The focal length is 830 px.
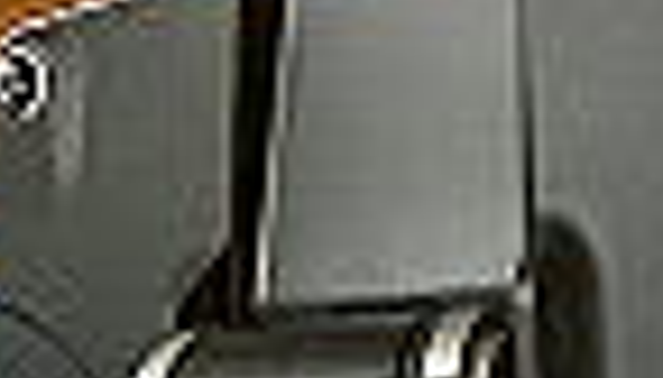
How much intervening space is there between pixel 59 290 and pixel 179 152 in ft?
0.40

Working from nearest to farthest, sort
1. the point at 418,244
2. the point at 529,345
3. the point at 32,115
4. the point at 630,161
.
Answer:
the point at 529,345 < the point at 630,161 < the point at 418,244 < the point at 32,115

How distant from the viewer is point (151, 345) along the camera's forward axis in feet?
1.69

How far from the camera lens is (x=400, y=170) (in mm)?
504

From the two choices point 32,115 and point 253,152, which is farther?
point 32,115

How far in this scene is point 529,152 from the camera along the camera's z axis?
0.43 meters

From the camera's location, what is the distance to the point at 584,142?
413 mm

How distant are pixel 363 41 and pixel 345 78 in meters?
0.03

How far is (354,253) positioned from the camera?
503mm

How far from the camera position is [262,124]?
552 mm

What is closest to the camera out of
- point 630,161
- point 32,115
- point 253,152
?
point 630,161

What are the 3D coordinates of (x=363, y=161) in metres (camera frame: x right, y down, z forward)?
(0.021, -0.017, 0.520)

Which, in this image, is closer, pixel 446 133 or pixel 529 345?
pixel 529 345

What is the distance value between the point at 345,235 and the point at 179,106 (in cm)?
13.8

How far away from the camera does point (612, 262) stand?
38.9 centimetres

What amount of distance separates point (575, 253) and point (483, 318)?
6.9 centimetres

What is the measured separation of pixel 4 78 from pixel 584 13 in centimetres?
39.7

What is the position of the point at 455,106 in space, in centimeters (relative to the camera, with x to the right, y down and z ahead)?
(7.4, -5.0, 49.7)

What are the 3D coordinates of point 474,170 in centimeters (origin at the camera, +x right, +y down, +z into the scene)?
(8.2, -1.1, 47.5)

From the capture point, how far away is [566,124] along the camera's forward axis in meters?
0.42

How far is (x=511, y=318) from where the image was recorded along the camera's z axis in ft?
1.21

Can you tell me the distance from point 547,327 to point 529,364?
23mm
